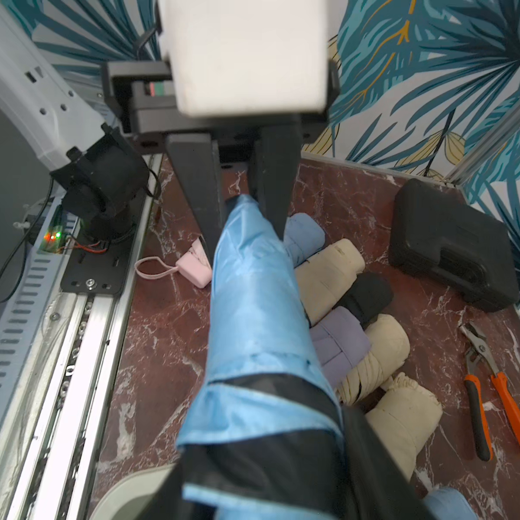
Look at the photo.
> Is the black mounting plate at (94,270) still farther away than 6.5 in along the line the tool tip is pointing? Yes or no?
Yes
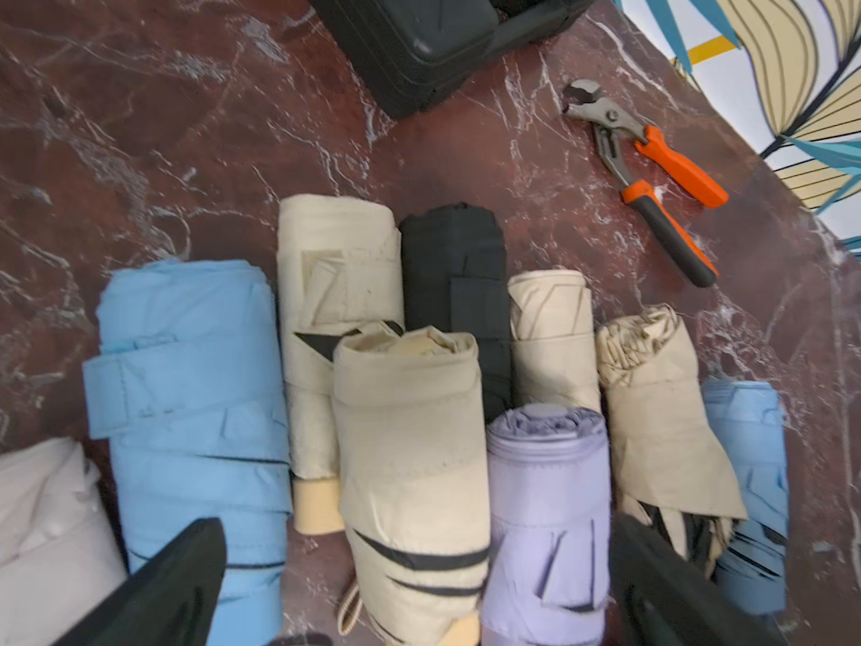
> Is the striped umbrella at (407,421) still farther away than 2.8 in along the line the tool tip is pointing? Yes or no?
No
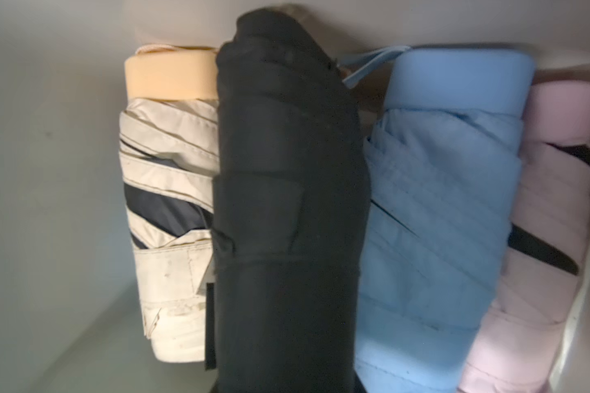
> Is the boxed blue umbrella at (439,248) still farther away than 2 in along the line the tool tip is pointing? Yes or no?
No
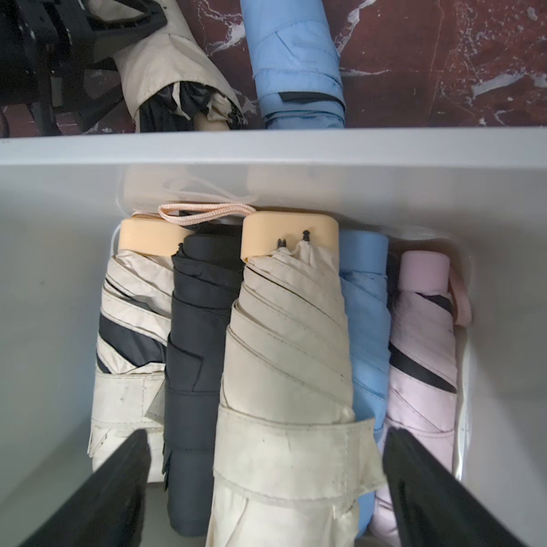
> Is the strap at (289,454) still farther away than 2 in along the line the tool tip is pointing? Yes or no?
No
